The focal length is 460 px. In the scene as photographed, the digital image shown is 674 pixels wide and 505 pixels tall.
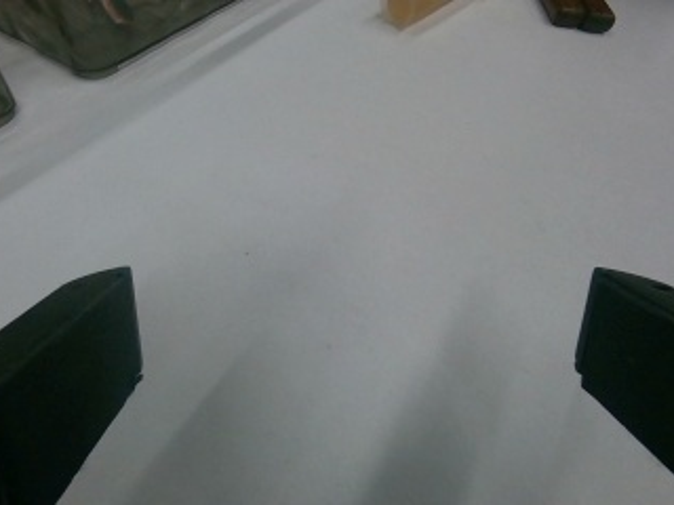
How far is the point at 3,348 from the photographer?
5.6 cm

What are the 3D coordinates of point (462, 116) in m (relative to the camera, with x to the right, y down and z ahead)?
(0.055, -0.060, 0.203)

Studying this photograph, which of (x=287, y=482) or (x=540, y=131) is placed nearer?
(x=287, y=482)

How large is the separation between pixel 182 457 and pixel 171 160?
0.335 ft

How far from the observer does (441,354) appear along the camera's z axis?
0.13m

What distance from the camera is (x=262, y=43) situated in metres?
0.22

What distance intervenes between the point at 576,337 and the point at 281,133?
126mm

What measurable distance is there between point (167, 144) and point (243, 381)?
0.318ft

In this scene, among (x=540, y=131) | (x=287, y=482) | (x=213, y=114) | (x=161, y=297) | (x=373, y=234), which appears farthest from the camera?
(x=540, y=131)

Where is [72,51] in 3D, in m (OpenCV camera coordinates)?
(-0.104, -0.079, 0.174)

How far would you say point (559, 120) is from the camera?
0.21 meters

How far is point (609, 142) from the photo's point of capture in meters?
0.21

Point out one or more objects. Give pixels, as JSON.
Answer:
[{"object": "wooden sticks", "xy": [578, 11]}]

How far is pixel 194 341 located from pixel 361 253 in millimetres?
59

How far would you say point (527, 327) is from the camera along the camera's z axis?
0.14m

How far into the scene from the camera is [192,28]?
21.4cm

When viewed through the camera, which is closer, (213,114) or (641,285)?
(641,285)

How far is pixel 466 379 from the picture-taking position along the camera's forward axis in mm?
129
